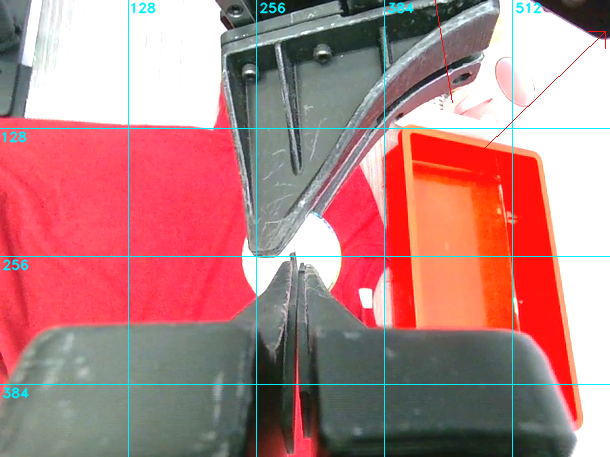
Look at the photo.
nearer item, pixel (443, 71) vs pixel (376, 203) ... pixel (443, 71)
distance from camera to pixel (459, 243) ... 61.6 cm
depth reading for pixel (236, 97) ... 14.8 cm
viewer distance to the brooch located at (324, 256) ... 15.0 cm
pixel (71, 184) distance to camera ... 41.1 cm
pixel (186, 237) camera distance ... 44.9 cm
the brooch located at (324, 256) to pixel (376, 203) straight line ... 42.8 cm
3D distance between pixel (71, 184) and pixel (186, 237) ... 13.7 cm
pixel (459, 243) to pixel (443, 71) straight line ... 51.1 cm
